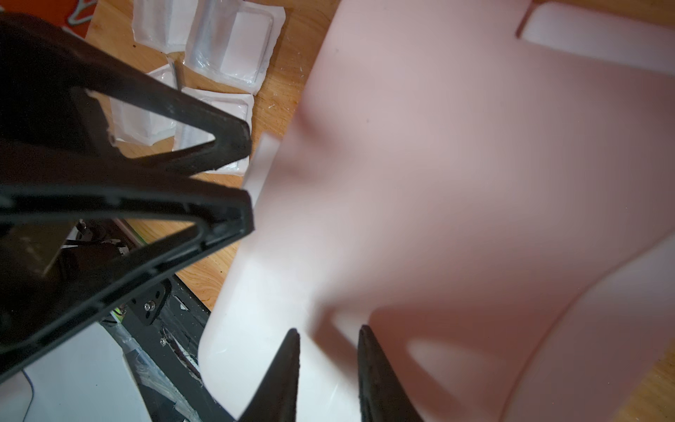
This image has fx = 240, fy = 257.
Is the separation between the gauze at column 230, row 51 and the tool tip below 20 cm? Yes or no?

no

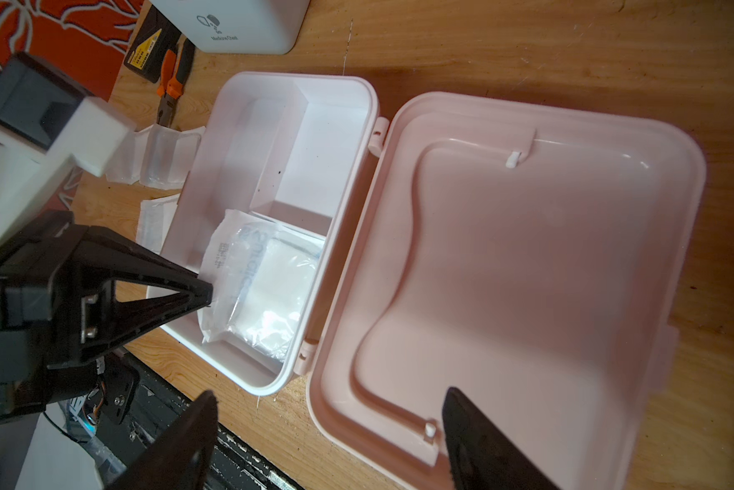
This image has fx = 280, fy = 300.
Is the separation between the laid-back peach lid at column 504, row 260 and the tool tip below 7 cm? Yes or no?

no

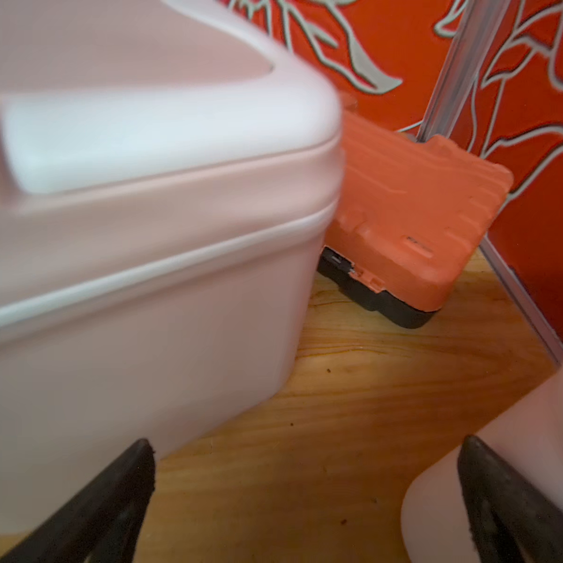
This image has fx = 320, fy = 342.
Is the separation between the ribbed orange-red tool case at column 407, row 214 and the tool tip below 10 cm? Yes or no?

no

